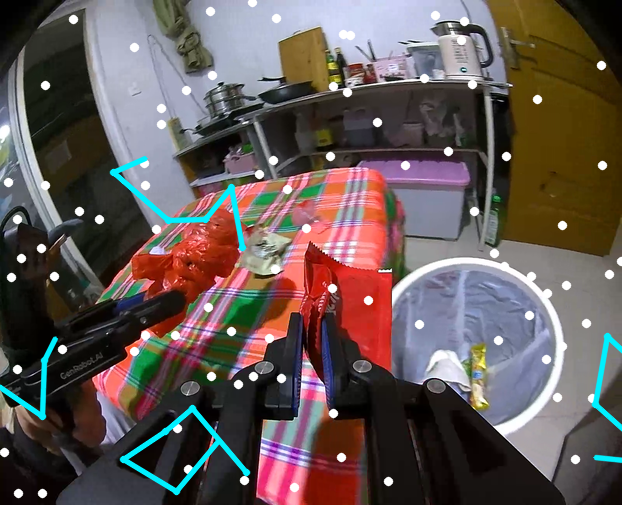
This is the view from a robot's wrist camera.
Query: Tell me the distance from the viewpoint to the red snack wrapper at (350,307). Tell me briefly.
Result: Around 13.8 cm.
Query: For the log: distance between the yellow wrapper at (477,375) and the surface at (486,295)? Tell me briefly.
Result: approx 12.5 cm
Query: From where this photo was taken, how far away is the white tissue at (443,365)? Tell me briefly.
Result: Depth: 31.8 cm.
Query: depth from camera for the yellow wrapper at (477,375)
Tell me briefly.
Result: The depth is 26.8 cm.
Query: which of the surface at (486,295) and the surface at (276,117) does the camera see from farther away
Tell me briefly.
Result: The surface at (276,117), by depth.
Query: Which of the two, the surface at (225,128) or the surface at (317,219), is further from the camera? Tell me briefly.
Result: My answer is the surface at (225,128).
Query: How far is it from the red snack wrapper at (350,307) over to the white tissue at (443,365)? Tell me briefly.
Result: Straight line: 30.1 cm.
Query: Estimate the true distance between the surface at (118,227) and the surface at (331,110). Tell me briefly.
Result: Somewhere around 257.0 cm.
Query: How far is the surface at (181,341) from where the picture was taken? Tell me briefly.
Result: It's 24.7 cm away.
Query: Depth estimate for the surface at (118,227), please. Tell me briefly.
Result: It's about 210.2 cm away.
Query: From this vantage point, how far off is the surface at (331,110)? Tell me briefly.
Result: That's 110.5 cm.
